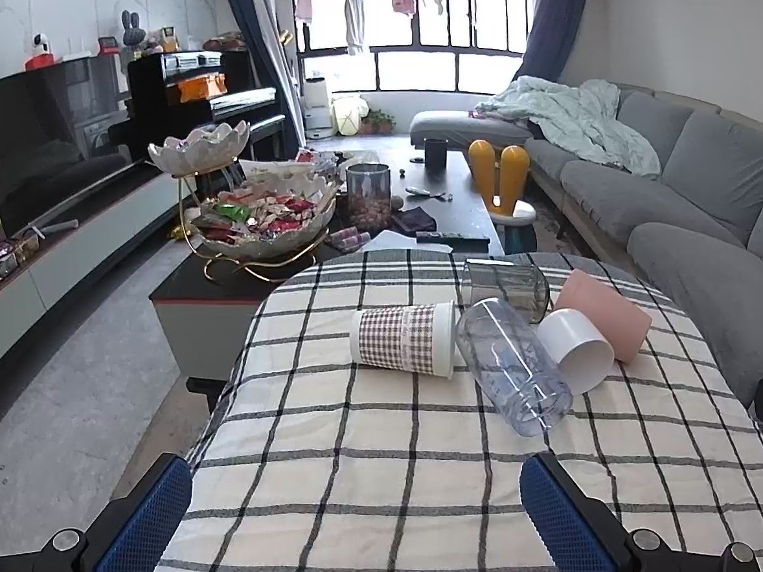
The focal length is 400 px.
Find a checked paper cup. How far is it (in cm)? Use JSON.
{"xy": [404, 340], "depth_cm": 34.7}
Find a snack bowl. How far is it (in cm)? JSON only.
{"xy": [267, 222], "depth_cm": 70.6}
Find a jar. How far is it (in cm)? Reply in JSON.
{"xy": [368, 196], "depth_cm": 82.6}
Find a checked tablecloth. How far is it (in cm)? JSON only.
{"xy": [393, 519], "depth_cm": 26.6}
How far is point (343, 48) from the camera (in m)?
3.51
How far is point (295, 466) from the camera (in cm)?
30.7
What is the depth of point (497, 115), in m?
2.29
